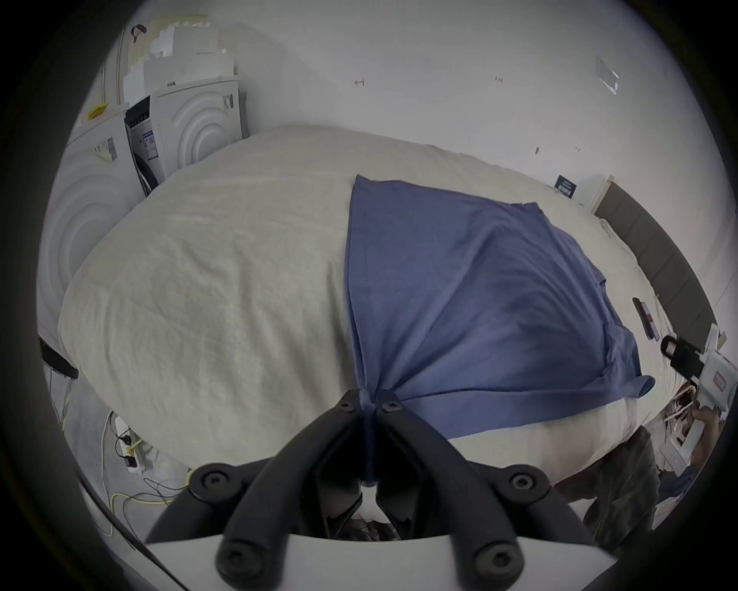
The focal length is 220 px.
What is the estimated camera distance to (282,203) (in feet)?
1.100

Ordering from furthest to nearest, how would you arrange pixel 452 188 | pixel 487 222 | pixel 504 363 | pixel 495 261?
1. pixel 452 188
2. pixel 487 222
3. pixel 495 261
4. pixel 504 363

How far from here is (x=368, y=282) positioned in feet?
0.809

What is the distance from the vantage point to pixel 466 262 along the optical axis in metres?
0.291

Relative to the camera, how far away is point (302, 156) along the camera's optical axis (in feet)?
1.625

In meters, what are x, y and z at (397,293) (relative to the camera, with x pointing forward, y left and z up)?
(0.241, -0.031, 0.003)

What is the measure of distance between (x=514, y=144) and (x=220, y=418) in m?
1.434

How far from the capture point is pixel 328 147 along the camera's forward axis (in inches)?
22.53

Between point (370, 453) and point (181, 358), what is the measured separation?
20.6 centimetres

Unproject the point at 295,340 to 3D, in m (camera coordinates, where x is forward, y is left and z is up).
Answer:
(0.199, 0.070, -0.042)

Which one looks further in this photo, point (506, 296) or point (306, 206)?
point (306, 206)

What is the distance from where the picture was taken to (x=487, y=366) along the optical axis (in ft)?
0.675

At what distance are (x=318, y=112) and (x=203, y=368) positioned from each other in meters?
1.200

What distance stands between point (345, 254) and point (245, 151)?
60.0 centimetres

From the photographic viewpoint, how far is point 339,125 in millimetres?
879

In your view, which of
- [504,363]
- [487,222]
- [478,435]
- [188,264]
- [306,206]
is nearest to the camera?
[478,435]

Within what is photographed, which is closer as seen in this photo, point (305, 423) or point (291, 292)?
point (305, 423)

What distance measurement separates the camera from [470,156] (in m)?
0.859

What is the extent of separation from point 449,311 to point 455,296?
2.7 cm

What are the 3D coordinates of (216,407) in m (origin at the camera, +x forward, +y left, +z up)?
(0.146, 0.135, -0.098)

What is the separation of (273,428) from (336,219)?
28.6 centimetres

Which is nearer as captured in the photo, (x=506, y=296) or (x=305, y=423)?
(x=305, y=423)

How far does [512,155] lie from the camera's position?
848 mm
